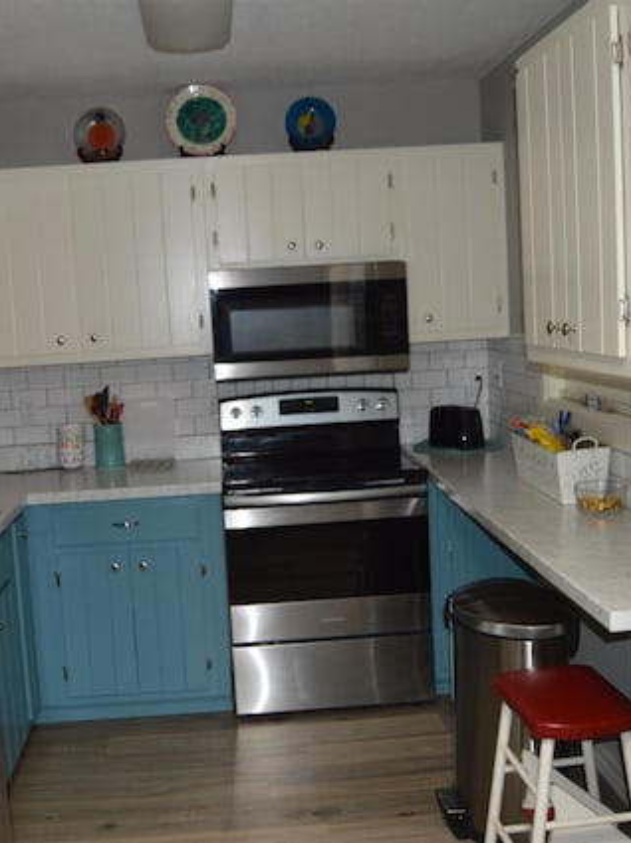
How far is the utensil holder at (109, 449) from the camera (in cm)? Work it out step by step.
Edge pixels: (108, 423), (111, 470)
Real span ~ 19.8 cm
Span in pixels = sqrt((111 - 108)**2 + (470 - 423)**2) = 47 px
Focal length ~ 920 px
Distance from the camera = focal length * real span / span in pixels = 920 * 19.8 / 47 = 387.6 cm
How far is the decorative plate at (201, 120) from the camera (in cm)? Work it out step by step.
Edge pixels: (200, 83), (200, 156)
Real span ~ 28.6 cm
Span in pixels = 156 - 83 = 73 px
Distance from the camera = focal length * real span / span in pixels = 920 * 28.6 / 73 = 360.4 cm
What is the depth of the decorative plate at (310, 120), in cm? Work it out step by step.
Edge pixels: (310, 96), (310, 151)
Real span ~ 22.0 cm
Span in pixels = 151 - 96 = 55 px
Distance from the camera = focal length * real span / span in pixels = 920 * 22.0 / 55 = 368.0 cm
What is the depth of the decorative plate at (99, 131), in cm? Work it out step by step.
Edge pixels: (98, 106), (98, 162)
Real span ~ 22.3 cm
Span in pixels = 162 - 106 = 56 px
Distance from the camera = focal length * real span / span in pixels = 920 * 22.3 / 56 = 366.4 cm
